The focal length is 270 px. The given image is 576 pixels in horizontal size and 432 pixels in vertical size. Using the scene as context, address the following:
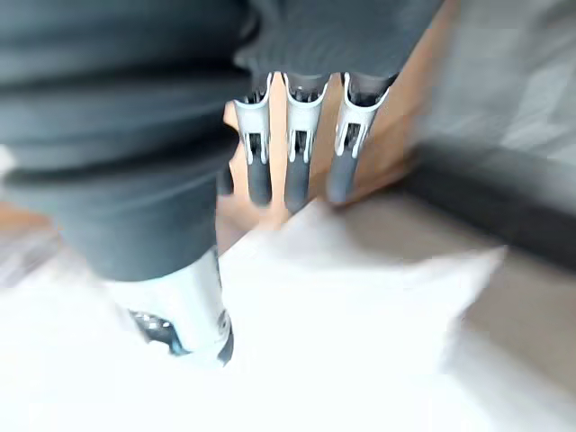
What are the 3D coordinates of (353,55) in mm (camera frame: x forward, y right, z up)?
(65, 17, 41)

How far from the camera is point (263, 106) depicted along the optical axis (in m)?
0.111

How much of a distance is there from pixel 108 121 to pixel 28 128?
0.041 ft

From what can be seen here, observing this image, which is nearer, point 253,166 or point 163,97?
point 163,97

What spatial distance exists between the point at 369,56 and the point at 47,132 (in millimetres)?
69

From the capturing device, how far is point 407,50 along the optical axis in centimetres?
6.9

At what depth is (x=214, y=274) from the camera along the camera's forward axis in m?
0.086

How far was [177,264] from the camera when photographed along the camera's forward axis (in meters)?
0.071

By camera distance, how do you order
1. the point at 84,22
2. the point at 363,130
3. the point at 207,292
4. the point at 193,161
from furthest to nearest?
1. the point at 363,130
2. the point at 207,292
3. the point at 193,161
4. the point at 84,22

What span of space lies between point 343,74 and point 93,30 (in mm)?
84

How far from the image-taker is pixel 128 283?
0.229ft

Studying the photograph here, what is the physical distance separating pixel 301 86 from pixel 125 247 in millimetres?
86

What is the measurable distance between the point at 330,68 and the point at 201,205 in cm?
4.7

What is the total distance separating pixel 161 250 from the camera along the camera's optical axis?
6.7 cm

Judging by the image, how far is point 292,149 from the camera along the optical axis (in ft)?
0.436

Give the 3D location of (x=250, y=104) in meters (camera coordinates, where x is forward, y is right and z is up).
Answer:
(0.110, -0.012, 0.049)

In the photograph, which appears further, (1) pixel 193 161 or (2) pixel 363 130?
(2) pixel 363 130

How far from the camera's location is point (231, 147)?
0.065 m

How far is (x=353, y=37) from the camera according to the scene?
61 millimetres

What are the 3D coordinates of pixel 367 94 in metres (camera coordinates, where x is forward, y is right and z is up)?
(0.099, 0.032, 0.048)

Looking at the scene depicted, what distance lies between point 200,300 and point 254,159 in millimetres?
88

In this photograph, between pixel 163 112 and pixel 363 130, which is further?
pixel 363 130

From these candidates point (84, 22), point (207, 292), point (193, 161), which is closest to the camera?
point (84, 22)
